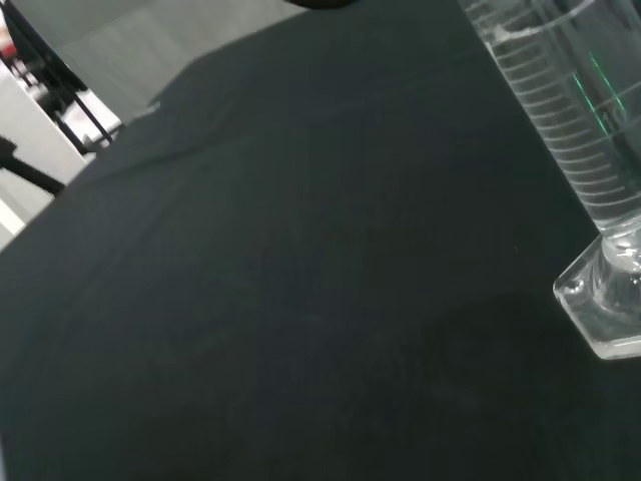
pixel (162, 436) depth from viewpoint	12.2 in
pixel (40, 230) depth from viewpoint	26.2 in
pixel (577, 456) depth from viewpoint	8.0 in
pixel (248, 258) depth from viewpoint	15.9 in
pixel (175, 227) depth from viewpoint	19.6 in
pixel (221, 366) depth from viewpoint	13.0 in
